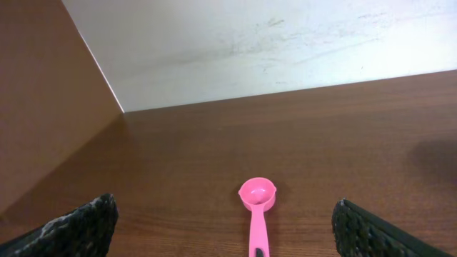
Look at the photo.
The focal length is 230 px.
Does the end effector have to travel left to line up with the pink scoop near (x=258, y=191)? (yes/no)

no

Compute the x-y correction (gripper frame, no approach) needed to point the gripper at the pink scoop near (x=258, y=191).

right: 1.6in and down: 5.6in

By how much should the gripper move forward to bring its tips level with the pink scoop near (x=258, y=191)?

about 6.8in

